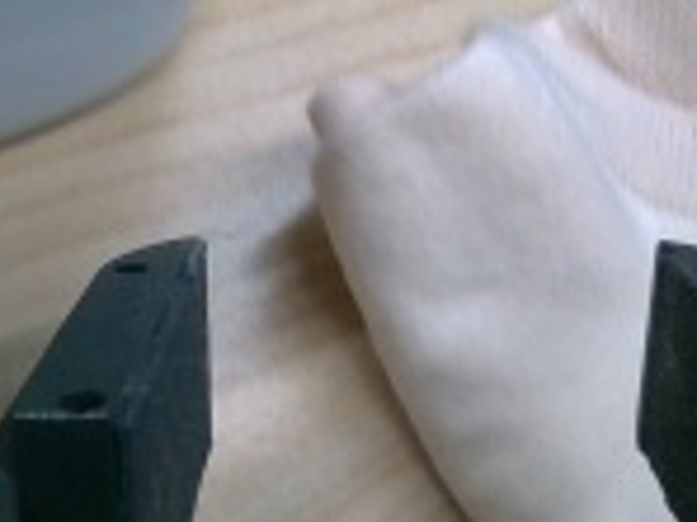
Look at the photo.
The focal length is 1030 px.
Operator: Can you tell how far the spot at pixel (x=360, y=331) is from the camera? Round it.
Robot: Maybe 0.14 metres.
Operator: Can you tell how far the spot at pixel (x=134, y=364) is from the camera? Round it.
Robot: Maybe 0.07 metres.
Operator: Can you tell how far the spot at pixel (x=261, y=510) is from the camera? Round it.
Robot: Maybe 0.12 metres.
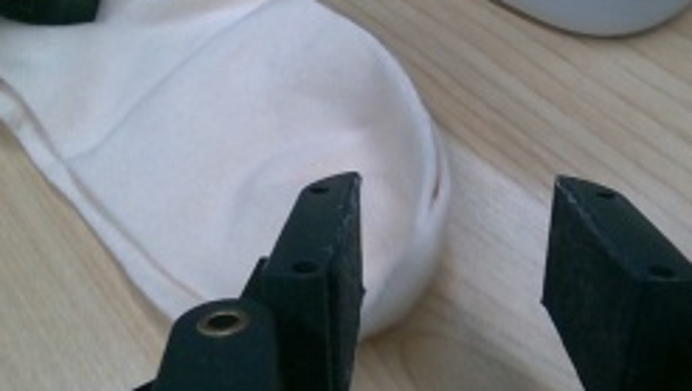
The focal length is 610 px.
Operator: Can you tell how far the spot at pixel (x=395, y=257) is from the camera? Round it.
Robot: Maybe 0.12 metres.
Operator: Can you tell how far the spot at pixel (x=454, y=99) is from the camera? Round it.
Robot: Maybe 0.16 metres.
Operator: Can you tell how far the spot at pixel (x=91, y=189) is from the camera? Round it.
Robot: Maybe 0.17 metres.
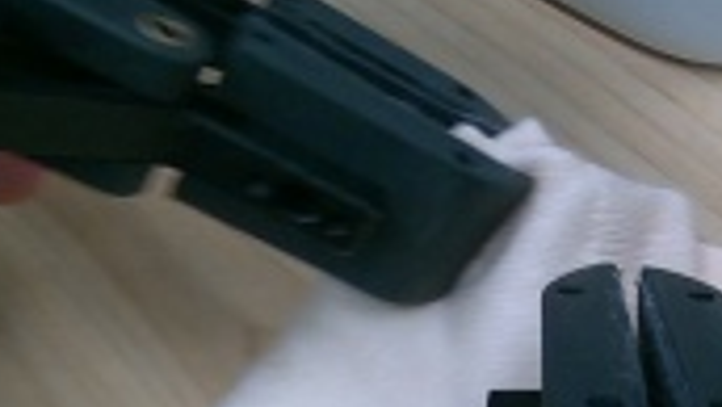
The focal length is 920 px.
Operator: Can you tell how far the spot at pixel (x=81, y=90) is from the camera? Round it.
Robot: Maybe 0.10 metres.
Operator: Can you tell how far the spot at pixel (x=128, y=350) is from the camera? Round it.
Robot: Maybe 0.16 metres.
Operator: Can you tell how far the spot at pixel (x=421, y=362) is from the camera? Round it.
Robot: Maybe 0.11 metres.
